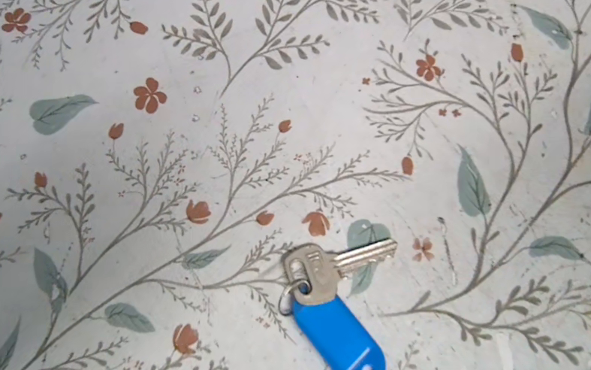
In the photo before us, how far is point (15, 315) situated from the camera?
21.0 cm

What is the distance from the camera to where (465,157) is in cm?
26.3

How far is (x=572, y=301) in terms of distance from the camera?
254 millimetres

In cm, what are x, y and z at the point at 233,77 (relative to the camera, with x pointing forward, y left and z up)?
(25.3, 3.2, 5.1)

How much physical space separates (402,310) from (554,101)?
128 mm

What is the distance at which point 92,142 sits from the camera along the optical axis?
0.766ft

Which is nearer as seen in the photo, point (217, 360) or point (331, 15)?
point (217, 360)

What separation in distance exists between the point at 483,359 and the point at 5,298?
21.3 cm

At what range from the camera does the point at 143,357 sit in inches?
8.50

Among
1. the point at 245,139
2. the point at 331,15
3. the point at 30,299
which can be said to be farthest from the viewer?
the point at 331,15

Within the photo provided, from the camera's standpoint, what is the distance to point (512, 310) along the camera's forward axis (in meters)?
0.25

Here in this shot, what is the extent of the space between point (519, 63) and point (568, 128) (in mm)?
38

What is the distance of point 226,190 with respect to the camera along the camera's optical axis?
0.785 ft

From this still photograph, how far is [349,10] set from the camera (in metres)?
0.27

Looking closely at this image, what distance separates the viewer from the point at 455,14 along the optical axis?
282 mm

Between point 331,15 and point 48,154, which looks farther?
point 331,15

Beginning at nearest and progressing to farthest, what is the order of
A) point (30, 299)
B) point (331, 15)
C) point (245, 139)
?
1. point (30, 299)
2. point (245, 139)
3. point (331, 15)

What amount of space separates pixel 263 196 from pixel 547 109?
14.9 cm

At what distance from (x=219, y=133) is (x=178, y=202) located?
38 millimetres

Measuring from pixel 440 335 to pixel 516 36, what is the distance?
5.90 inches

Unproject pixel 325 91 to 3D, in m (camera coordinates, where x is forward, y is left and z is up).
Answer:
(0.260, -0.013, 0.044)

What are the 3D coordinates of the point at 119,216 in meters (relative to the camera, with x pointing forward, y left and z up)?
(0.228, 0.083, -0.014)

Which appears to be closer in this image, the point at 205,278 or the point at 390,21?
the point at 205,278
